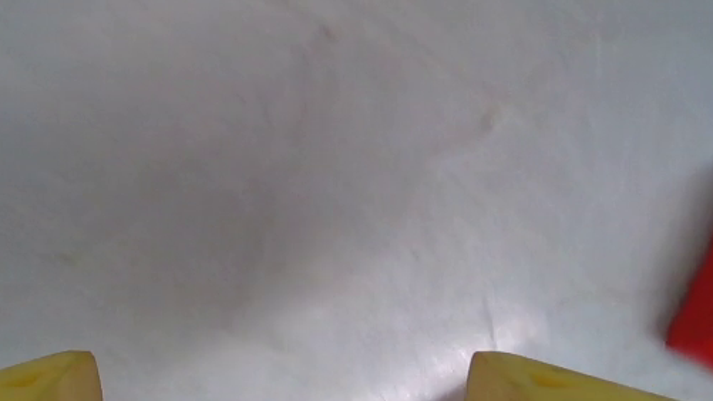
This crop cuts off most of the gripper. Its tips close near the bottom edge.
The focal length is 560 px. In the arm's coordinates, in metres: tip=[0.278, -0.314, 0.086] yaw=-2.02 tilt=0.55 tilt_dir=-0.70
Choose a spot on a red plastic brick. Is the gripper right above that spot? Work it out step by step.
Red plastic brick: at (706, 327)
Spot straight below the gripper: (247, 315)
Offset right in the picture ≈ 0.132 m
Offset up in the picture ≈ -0.006 m
Picture right, in the arm's axes = (cos(yaw), sin(yaw)) = (cos(-2.02), sin(-2.02)) = (-0.434, -0.901)
Picture up, in the arm's axes = (-sin(yaw), cos(yaw)) = (0.901, -0.434)
Move = offset right · picture right + offset up · picture up = 0.132 · (-0.434, -0.901) + (-0.006) · (0.901, -0.434) = (-0.063, -0.116) m
Goal = tip + move = (0.278, -0.314) + (-0.063, -0.116) = (0.215, -0.430) m
Distance to move = √((-0.063)² + (-0.116)²) = 0.132 m
Lined up (within 0.02 m)? 0.132 ≥ 0.02, so no
